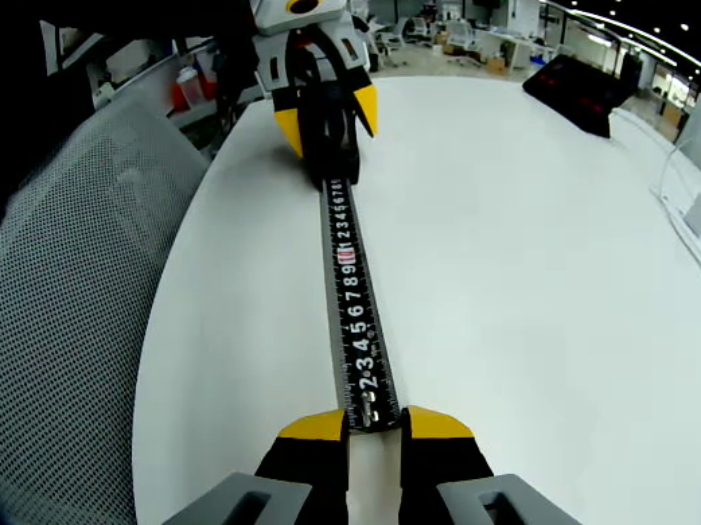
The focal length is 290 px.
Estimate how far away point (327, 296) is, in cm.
17.3
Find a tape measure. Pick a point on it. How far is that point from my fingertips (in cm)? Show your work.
Where the fingertips would meet: pixel (382, 397), depth ≈ 12.5 cm
Tape measure: pixel (370, 404), depth ≈ 11.9 cm
Ahead = object depth − fingertip depth = 11.9 − 12.5 = -0.6 cm
Right of the fingertips ≈ -0.6 cm
Down from the fingertips ≈ 0.0 cm
Distance = √(ahead² + right² + down²) = √((-0.6)² + (-0.6)² + 0.0²) = 0.8 cm
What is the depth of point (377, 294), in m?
0.174
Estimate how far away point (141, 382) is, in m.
0.135
